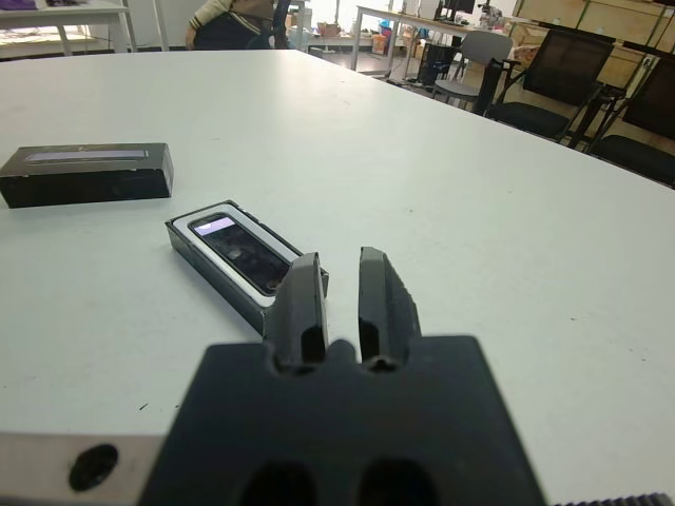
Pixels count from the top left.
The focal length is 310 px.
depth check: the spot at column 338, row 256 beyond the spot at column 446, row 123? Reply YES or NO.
NO.
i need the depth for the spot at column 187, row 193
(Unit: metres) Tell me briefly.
Looks like 0.273 m.
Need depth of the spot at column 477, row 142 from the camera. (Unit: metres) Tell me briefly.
About 0.464 m.
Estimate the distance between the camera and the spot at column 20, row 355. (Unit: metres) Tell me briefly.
0.149 m, roughly.
